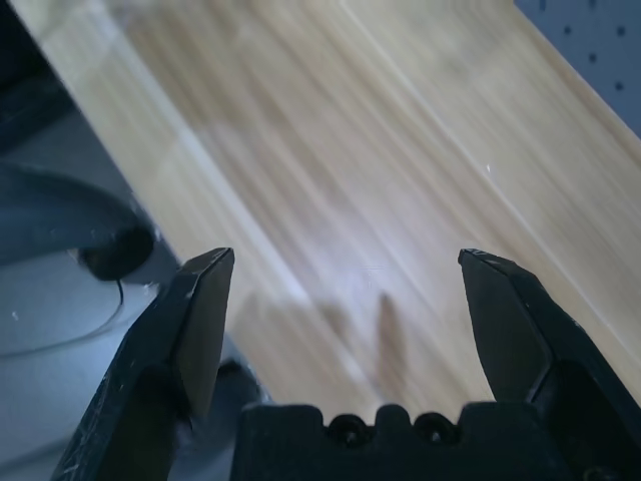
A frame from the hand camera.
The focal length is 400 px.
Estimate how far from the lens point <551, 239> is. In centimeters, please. 24.4 cm
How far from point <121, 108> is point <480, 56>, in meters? 0.246 m
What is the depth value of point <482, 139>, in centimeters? 25.8 cm
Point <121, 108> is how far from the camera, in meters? 0.265 m
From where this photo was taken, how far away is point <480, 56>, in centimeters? 27.0 cm
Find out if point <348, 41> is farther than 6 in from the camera Yes
